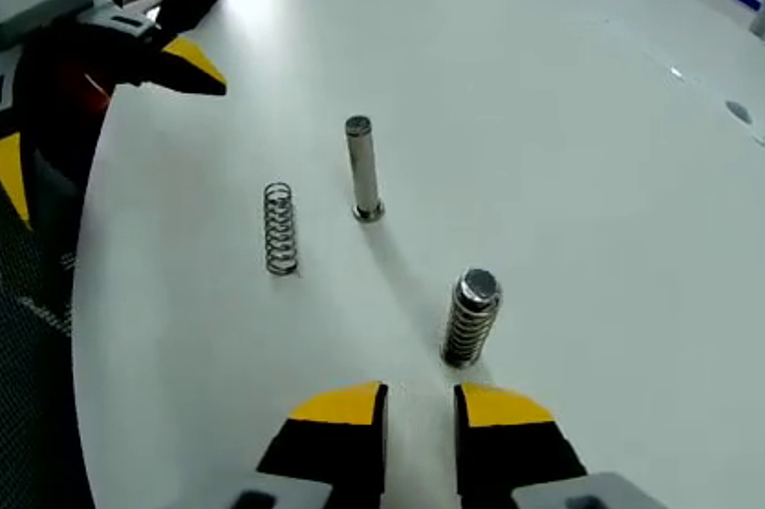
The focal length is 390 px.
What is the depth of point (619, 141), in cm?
25.7
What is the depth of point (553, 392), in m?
0.143
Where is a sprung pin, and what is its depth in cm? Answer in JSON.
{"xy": [469, 315], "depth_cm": 11.4}
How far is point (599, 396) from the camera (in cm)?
14.0
